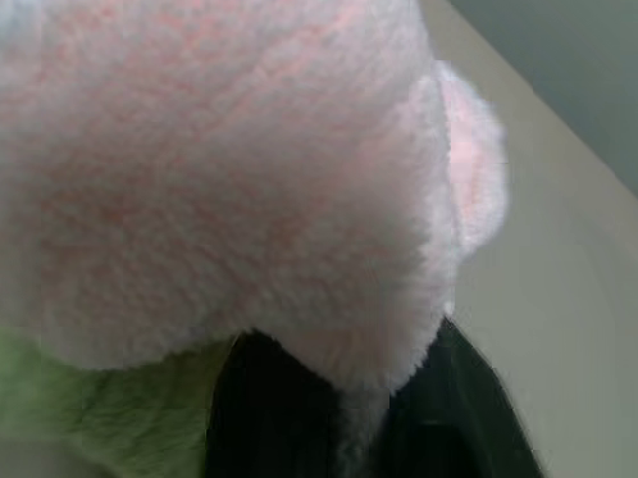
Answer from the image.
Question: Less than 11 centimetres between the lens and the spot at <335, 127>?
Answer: yep

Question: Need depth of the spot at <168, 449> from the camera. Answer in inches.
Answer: Around 3.5 inches.

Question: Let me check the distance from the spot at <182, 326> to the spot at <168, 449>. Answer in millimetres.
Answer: Just about 42 millimetres.

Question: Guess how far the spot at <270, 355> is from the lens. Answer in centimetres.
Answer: Approximately 6.0 centimetres.

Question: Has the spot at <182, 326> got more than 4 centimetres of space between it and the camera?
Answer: yep

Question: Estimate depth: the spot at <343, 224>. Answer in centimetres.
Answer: 5.7 centimetres, roughly.

